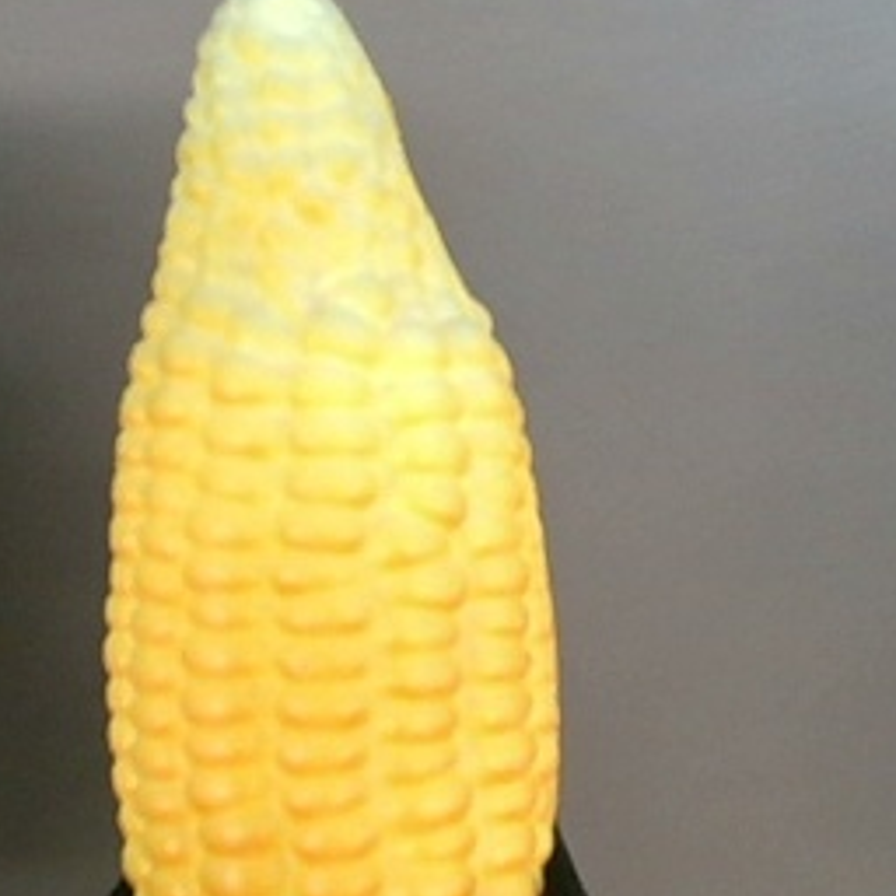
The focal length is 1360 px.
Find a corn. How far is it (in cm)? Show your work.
Location: (327, 607)
Edges: (110, 585), (544, 565)
Span in the image = √((544 − 110)² + (585 − 565)²) = 434 px
True span ≈ 3.9 cm
Depth = focal length × true span ÷ span in the image = 1360 × 3.9 ÷ 434 = 12.2 cm
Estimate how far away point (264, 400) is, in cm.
11.5
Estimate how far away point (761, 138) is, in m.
0.32
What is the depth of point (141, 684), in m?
0.12
